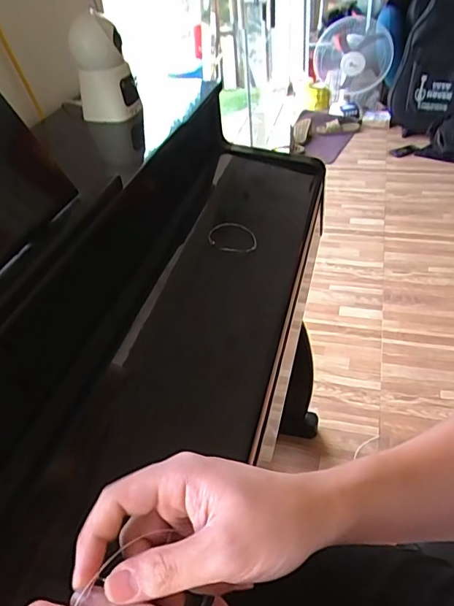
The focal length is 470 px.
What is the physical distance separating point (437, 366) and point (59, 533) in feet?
3.786

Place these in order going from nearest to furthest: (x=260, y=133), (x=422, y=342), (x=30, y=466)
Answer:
(x=30, y=466), (x=422, y=342), (x=260, y=133)

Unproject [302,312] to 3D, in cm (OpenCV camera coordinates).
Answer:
(24.9, 3.0, 155.9)

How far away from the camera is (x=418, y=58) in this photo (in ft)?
6.155

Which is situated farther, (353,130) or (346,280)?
(353,130)

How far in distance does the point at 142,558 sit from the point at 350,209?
1800 mm

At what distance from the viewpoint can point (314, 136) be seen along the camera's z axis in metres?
2.275

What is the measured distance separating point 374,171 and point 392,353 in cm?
91.0

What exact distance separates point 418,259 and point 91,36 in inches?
53.90

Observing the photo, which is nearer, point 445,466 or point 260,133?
point 445,466

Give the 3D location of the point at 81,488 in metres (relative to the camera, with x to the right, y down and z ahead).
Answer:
(-0.399, 0.507, 1.292)

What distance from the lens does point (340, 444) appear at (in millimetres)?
1219

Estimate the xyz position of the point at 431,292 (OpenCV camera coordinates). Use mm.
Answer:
(680, -35, 1573)

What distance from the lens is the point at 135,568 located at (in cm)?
22.3

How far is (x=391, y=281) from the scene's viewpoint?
161.6 cm

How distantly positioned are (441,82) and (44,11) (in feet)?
6.084

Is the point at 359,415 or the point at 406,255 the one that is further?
the point at 406,255

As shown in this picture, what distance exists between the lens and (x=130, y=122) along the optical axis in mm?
658

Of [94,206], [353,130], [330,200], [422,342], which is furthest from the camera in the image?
[353,130]

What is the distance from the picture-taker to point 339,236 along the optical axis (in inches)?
70.28

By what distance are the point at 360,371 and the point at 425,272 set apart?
0.485m

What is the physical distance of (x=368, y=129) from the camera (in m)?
2.194

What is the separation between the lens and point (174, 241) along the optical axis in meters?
1.015
